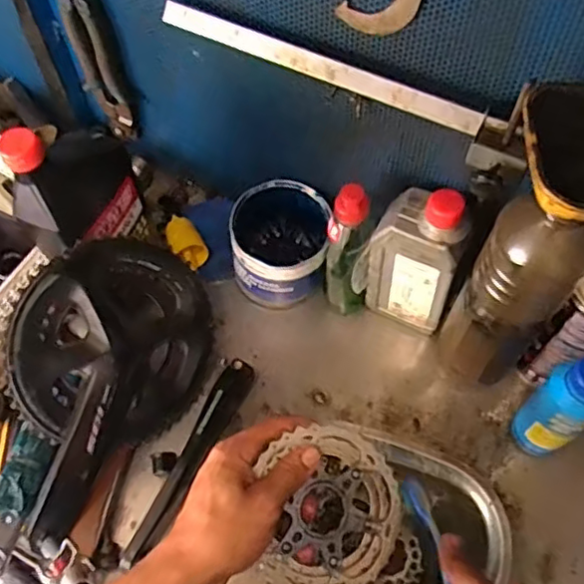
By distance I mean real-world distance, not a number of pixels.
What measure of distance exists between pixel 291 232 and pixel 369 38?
26.1 cm

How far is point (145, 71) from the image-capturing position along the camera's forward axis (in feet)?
2.063

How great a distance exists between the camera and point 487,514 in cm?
54.6

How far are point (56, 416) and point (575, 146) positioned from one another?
45.9cm

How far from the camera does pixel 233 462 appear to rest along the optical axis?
0.442 meters

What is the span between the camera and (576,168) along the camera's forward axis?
1.316 feet

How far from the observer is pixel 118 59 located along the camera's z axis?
627 mm

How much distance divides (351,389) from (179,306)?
0.623 feet

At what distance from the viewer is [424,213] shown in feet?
1.730

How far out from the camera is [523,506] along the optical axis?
570 mm

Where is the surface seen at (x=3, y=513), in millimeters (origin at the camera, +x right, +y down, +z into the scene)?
(-243, 187, 526)

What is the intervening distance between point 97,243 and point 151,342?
0.108 metres

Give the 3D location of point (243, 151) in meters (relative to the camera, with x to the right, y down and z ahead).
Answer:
(-0.051, -0.149, 0.661)

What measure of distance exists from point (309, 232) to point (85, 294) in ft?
0.874

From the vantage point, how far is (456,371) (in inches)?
23.38

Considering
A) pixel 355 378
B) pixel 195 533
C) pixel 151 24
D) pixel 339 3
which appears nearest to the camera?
pixel 195 533

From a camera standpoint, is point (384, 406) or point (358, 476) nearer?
point (358, 476)

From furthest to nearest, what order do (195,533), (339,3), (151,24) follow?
(151,24) → (339,3) → (195,533)

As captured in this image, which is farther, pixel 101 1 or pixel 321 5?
pixel 101 1

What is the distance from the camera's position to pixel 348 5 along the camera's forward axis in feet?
1.486

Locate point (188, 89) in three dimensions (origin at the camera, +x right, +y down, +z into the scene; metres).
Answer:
(-0.103, -0.203, 0.625)

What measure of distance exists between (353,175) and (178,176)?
264 millimetres
